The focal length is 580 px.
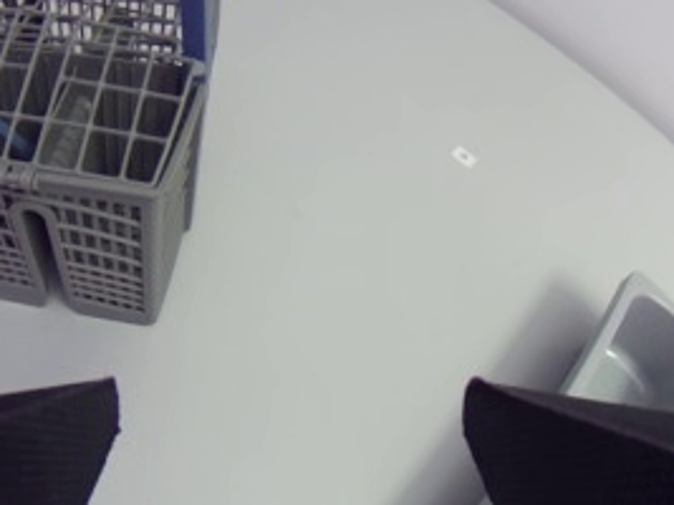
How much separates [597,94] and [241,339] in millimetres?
470

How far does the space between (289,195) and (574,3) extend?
0.432 m

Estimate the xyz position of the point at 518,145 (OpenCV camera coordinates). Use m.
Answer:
(0.156, -0.091, 0.468)

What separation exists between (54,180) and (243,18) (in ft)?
1.069

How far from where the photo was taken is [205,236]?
1.114 feet

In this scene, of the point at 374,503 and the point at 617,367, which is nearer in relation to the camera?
the point at 374,503

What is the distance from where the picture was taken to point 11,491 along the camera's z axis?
61mm

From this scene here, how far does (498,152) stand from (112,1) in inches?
12.53

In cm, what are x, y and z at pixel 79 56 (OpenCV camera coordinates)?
(-11.4, -8.8, 22.9)

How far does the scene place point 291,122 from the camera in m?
0.411

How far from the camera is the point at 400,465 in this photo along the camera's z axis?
0.956ft

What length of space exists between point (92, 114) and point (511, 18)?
533 millimetres

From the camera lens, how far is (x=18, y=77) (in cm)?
21.9

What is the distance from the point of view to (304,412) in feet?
0.966

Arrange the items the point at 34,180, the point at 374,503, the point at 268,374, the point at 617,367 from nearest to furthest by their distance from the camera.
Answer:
the point at 34,180
the point at 374,503
the point at 268,374
the point at 617,367

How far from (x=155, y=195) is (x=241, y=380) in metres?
0.129

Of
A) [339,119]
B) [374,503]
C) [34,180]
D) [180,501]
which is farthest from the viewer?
[339,119]

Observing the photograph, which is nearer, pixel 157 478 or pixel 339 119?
pixel 157 478

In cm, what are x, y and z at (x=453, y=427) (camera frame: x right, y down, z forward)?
(6.7, 9.9, 31.1)

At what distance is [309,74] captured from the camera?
1.466ft

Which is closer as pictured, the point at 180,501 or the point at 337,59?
the point at 180,501

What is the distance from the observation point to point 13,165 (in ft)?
0.640

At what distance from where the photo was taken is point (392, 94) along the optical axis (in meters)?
0.460
